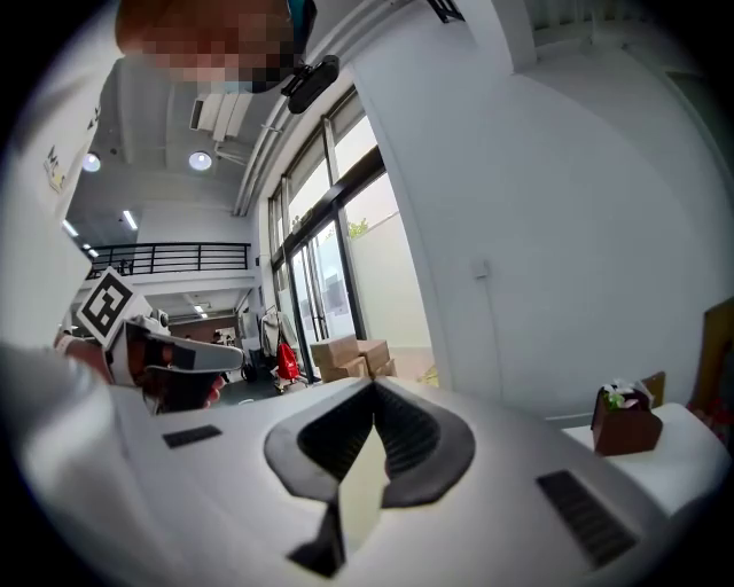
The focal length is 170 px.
The spot at pixel <250, 253> is less than 1000 centimetres from camera, true?
Yes
closer one? the spot at pixel <320, 322> / the spot at pixel <447, 333>
The spot at pixel <447, 333>
Depth estimate for the spot at pixel <449, 302>, please.
95 centimetres
Quick one: depth of the spot at pixel <403, 365>?
161 centimetres
How far away from the viewer does the spot at pixel <359, 280> sit?
191 centimetres
Estimate the distance from the camera to the spot at pixel <341, 299>.
212 centimetres
